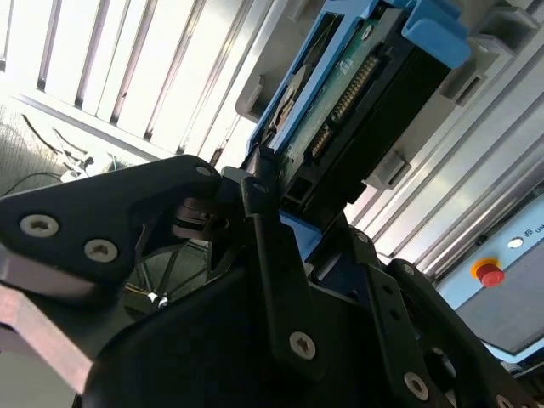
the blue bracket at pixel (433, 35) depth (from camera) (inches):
3.7
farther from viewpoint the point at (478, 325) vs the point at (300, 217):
point at (478, 325)
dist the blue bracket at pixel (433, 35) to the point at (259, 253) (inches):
3.1
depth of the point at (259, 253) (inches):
3.3
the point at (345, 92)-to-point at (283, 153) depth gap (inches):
1.4
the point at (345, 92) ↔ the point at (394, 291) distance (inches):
2.6
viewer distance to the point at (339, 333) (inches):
3.2
